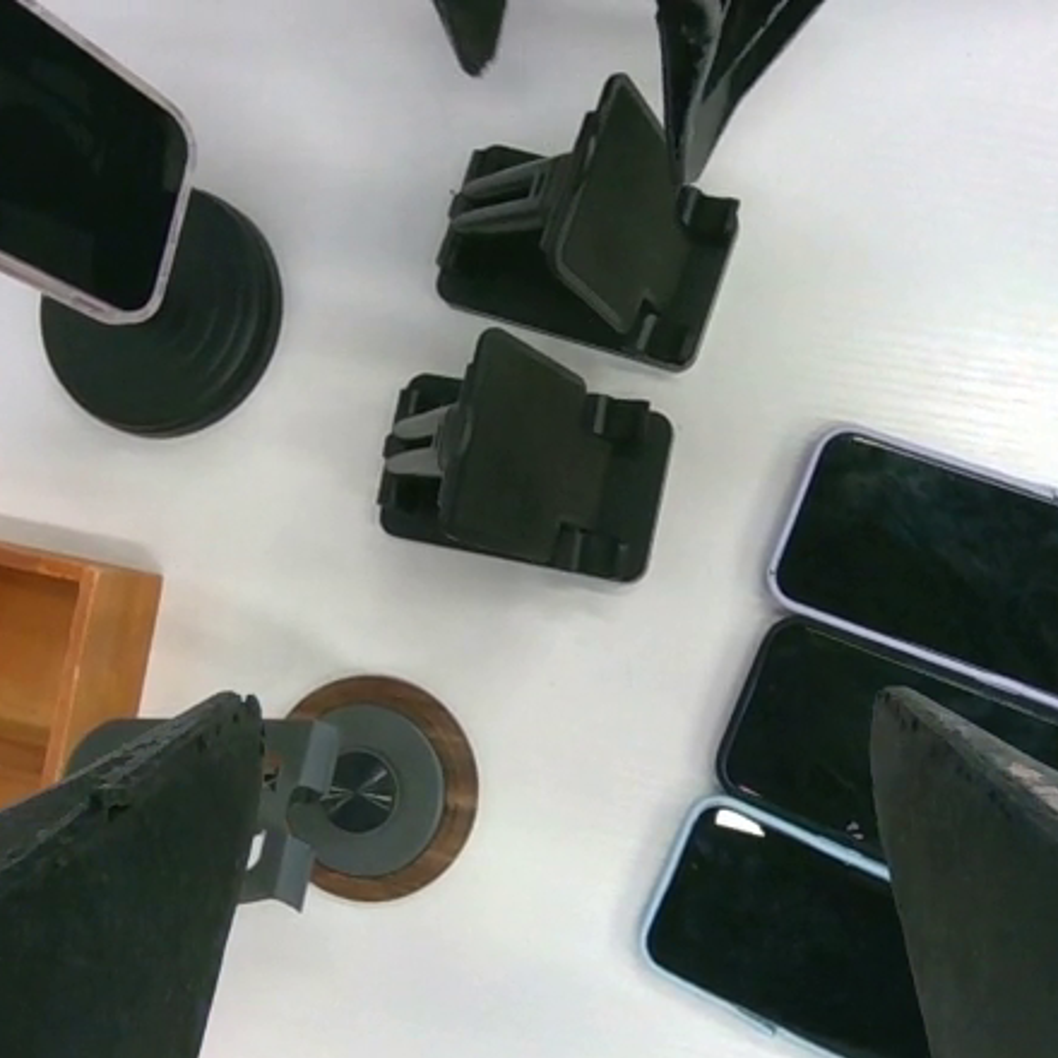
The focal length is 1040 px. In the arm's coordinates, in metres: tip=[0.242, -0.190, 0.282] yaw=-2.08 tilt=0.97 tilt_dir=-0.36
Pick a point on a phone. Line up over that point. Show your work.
Phone: at (1015, 587)
Spot straight below the gripper: (723, 672)
Gap right in the picture ≈ 0.110 m
Gap up in the picture ≈ 0.031 m
Picture right, in the arm's axes = (cos(yaw), sin(yaw)) = (cos(-2.08), sin(-2.08)) = (-0.487, -0.873)
Picture up, in the arm's axes = (-sin(yaw), cos(yaw)) = (0.873, -0.487)
Move = gap right × picture right + gap up × picture up = 0.110 × (-0.487, -0.873) + 0.031 × (0.873, -0.487) = (-0.027, -0.111) m
Goal = tip + move = (0.242, -0.190) + (-0.027, -0.111) = (0.215, -0.301) m
Distance to move = √((-0.027)² + (-0.111)²) = 0.114 m
Lined up before moving (within 0.02 m)? 0.114 ≥ 0.02, so no
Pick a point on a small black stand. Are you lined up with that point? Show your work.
Small black stand: at (159, 373)
Spot straight below the gripper: (723, 672)
Gap right in the picture ≈ -0.239 m
Gap up in the picture ≈ 0.132 m
Picture right, in the arm's axes = (cos(yaw), sin(yaw)) = (cos(-2.08), sin(-2.08)) = (-0.487, -0.873)
Picture up, in the arm's axes = (-sin(yaw), cos(yaw)) = (0.873, -0.487)
Move = gap right × picture right + gap up × picture up = -0.239 × (-0.487, -0.873) + 0.132 × (0.873, -0.487) = (0.232, 0.144) m
Goal = tip + move = (0.242, -0.190) + (0.232, 0.144) = (0.474, -0.046) m
Distance to move = √(0.232² + 0.144²) = 0.273 m
Lined up (within 0.02 m)? 0.273 ≥ 0.02, so no
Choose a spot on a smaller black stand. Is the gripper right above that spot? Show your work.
Smaller black stand: at (520, 458)
Spot straight below the gripper: (723, 672)
Gap right in the picture ≈ -0.058 m
Gap up in the picture ≈ 0.074 m
Picture right, in the arm's axes = (cos(yaw), sin(yaw)) = (cos(-2.08), sin(-2.08)) = (-0.487, -0.873)
Picture up, in the arm's axes = (-sin(yaw), cos(yaw)) = (0.873, -0.487)
Move = gap right × picture right + gap up × picture up = -0.058 × (-0.487, -0.873) + 0.074 × (0.873, -0.487) = (0.093, 0.015) m
Goal = tip + move = (0.242, -0.190) + (0.093, 0.015) = (0.335, -0.175) m
Distance to move = √(0.093² + 0.015²) = 0.094 m
Lined up (within 0.02 m)? 0.094 ≥ 0.02, so no
